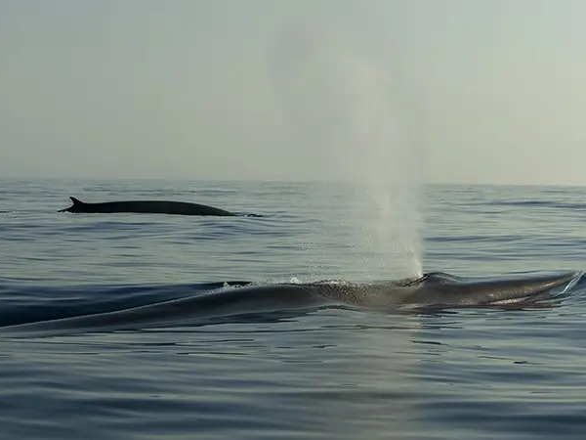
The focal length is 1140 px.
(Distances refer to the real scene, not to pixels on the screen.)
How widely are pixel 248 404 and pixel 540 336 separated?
12.8 ft

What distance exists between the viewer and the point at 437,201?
175 ft

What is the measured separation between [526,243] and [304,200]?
30468 mm

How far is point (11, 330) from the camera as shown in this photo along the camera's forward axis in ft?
30.4

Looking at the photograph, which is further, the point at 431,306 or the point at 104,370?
the point at 431,306

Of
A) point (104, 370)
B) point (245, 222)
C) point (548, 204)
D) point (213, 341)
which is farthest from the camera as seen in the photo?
point (548, 204)

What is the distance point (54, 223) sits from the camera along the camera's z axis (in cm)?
2775

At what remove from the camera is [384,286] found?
38.7 ft

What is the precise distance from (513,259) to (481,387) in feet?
39.0

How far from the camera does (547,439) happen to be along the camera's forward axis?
18.5ft

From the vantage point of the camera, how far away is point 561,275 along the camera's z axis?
45.4 feet

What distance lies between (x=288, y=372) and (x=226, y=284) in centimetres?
602

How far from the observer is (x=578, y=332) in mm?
9858

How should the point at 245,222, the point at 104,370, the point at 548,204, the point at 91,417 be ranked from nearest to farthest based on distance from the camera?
the point at 91,417, the point at 104,370, the point at 245,222, the point at 548,204

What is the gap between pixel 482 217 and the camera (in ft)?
113

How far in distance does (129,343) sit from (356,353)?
1696 millimetres

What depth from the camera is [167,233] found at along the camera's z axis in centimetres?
2413

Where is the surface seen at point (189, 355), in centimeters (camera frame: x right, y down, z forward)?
(-73, 95, 804)

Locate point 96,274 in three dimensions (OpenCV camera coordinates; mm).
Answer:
(-2644, 728, 15329)

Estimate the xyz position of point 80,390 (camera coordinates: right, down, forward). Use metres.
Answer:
(-1.22, 0.98, 6.56)

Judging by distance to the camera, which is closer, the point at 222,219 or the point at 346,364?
the point at 346,364

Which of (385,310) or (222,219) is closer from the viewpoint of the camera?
(385,310)

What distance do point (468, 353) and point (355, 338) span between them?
98 centimetres
